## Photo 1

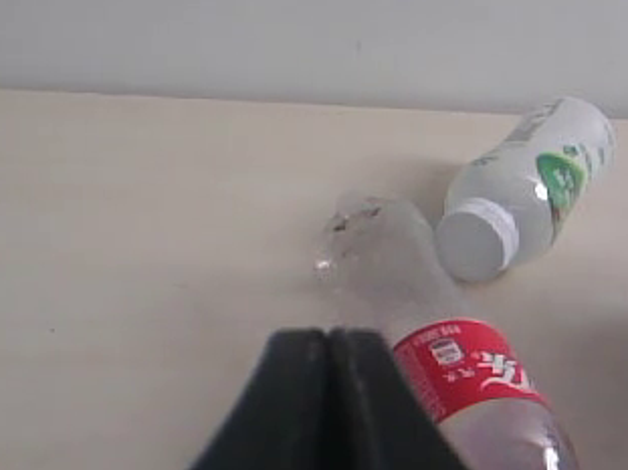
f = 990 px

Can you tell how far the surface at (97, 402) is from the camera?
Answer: 43.1 centimeters
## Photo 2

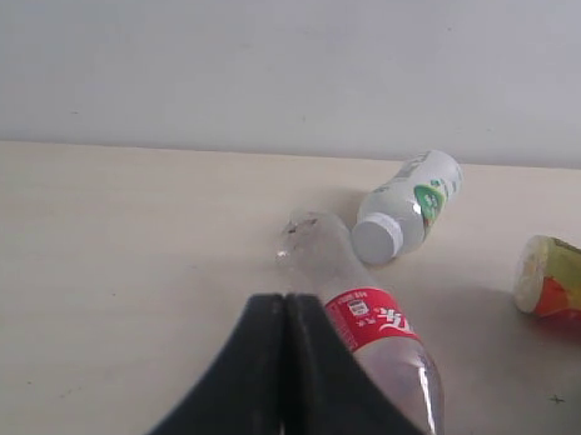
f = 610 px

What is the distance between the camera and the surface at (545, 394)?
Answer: 43.7 centimeters
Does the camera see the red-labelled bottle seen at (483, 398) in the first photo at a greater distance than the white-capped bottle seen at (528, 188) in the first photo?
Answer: no
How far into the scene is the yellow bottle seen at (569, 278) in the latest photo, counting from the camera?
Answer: 47.2 centimeters
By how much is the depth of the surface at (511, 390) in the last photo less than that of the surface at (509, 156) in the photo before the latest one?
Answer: 11.7 centimeters
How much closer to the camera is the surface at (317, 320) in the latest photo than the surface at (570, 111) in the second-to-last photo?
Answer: 51.1 centimeters
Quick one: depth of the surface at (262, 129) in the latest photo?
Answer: 72.1 centimeters
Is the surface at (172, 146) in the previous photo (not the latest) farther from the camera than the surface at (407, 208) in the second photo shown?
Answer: yes
